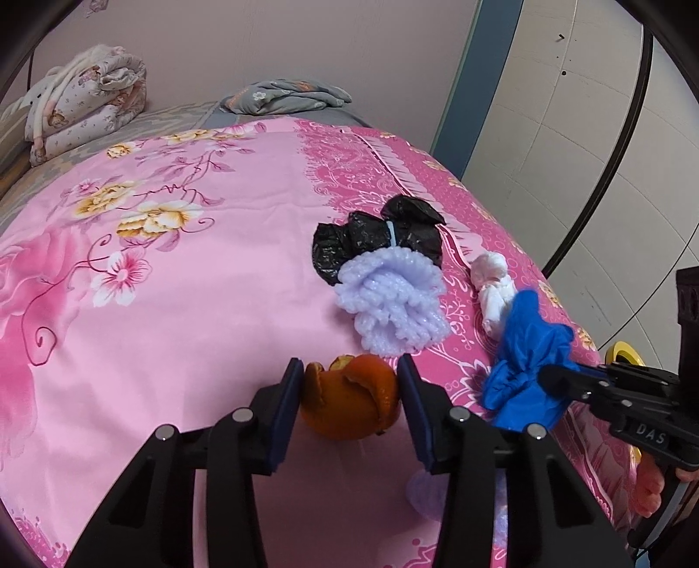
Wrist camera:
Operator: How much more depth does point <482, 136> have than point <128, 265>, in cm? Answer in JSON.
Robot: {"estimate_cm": 93.3}
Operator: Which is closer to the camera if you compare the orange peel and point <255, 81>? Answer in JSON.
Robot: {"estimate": "orange peel"}
